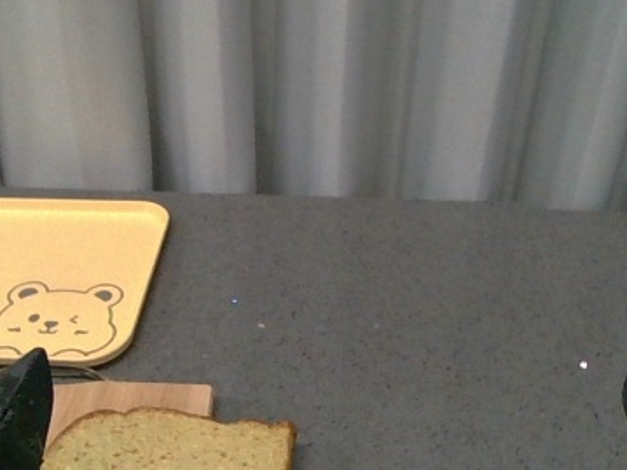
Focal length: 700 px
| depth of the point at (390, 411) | 0.478 metres. |
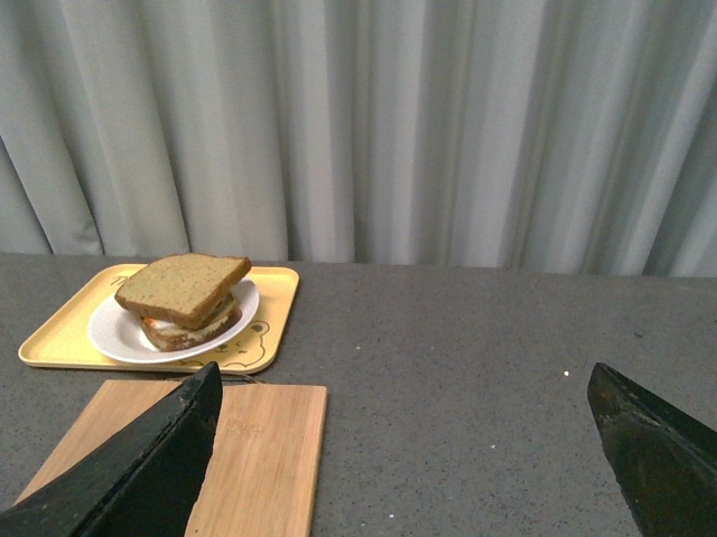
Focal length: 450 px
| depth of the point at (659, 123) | 0.608 metres. |
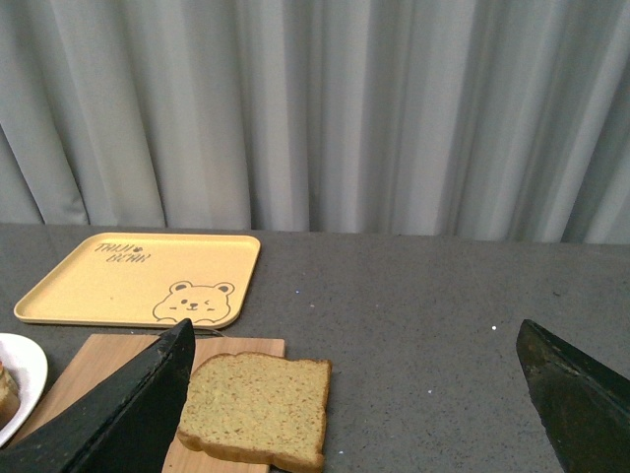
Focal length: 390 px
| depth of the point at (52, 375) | 0.443 metres. |
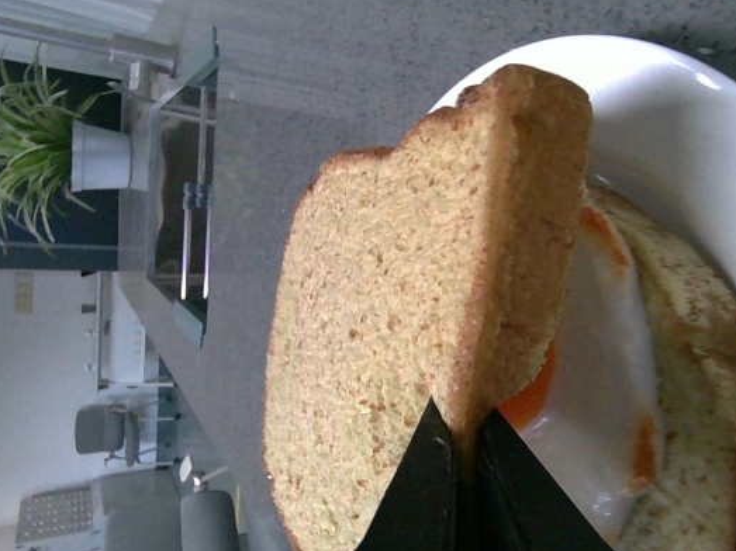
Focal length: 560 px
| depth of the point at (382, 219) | 0.125 metres. |
